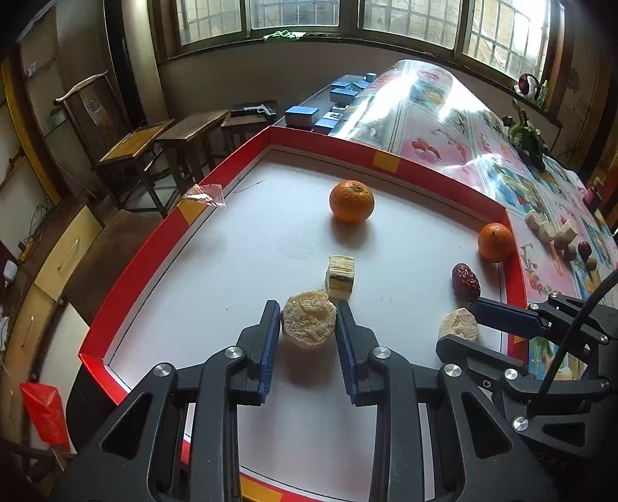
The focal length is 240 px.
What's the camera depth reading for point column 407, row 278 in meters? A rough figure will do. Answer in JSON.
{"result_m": 0.15}

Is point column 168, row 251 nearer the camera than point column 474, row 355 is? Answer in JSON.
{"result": false}

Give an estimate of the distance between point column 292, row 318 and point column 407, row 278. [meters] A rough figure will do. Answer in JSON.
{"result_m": 0.09}

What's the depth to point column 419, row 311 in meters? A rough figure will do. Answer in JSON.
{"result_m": 0.14}

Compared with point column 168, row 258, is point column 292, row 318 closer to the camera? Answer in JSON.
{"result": true}

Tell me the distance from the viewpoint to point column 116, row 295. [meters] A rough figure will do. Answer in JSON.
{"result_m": 0.11}

